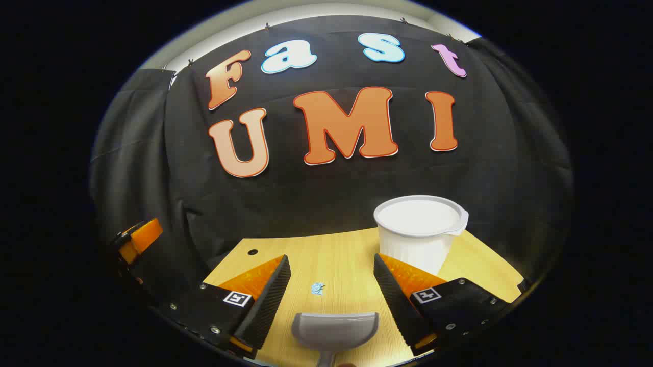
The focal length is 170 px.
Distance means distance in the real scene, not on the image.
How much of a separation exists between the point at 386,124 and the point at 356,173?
25.7 centimetres

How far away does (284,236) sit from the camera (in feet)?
2.620

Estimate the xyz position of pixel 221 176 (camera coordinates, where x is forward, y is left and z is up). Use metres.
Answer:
(0.690, 0.531, 0.062)

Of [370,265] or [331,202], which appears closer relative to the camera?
[370,265]

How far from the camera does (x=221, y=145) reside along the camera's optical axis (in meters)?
0.627

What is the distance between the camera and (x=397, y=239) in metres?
0.298

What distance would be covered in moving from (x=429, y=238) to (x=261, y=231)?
0.789 meters

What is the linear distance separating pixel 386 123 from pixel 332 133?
21.7 centimetres

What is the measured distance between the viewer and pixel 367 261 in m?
0.527

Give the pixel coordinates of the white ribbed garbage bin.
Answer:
(419, 232)

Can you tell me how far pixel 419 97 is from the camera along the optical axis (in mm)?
496

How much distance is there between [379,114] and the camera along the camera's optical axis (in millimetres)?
545

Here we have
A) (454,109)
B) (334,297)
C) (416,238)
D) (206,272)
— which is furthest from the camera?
(206,272)

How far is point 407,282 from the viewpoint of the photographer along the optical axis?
0.282 ft

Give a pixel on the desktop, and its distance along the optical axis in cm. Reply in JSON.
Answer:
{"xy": [347, 255], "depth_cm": 58.9}

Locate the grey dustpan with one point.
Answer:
(336, 330)

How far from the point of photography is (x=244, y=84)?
1.700 feet

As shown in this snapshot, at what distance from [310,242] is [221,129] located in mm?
746

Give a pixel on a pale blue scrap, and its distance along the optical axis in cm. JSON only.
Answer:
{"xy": [318, 288], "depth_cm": 42.0}

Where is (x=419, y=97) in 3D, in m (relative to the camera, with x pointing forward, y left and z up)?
(0.497, -0.377, 0.421)

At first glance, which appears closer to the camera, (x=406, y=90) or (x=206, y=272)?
(x=406, y=90)
